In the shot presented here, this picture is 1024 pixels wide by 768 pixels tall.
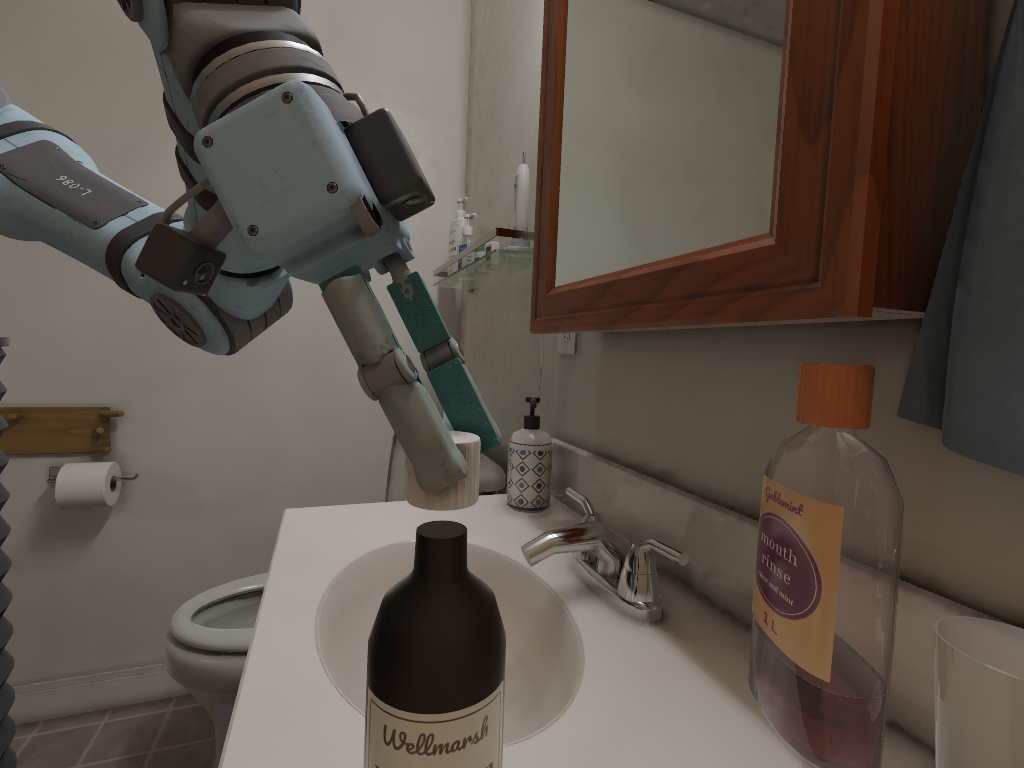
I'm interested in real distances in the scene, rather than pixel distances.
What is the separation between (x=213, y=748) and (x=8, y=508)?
0.82m

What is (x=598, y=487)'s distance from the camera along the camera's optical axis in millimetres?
778

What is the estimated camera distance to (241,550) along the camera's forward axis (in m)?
1.49

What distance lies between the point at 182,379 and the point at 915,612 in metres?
1.63

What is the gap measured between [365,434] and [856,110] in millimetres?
1500

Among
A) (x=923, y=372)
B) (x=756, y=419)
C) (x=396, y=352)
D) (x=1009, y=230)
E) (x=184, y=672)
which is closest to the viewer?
(x=396, y=352)

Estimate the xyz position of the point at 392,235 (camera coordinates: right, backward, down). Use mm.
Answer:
(-56, -228, -69)

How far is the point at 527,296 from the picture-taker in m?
1.12

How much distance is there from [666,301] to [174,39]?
40.1cm

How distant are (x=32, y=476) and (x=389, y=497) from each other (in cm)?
93.0

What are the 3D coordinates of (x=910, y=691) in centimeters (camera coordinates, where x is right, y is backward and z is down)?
(29.4, -36.2, 22.7)

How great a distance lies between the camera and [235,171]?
0.18 m

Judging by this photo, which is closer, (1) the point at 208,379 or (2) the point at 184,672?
(2) the point at 184,672

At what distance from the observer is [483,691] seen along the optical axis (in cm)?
21.1

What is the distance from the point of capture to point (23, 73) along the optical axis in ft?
4.04

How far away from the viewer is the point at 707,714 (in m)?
0.38

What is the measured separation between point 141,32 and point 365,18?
0.60m

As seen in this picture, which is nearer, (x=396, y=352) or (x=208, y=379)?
(x=396, y=352)

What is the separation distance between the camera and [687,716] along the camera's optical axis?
37.5 centimetres

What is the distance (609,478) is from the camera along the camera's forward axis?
0.75 meters

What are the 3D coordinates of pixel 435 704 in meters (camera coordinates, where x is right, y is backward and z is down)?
(-0.031, -0.202, 0.132)

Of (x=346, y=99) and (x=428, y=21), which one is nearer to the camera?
(x=346, y=99)

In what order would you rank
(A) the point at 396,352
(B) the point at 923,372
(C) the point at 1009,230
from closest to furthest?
(A) the point at 396,352 → (C) the point at 1009,230 → (B) the point at 923,372
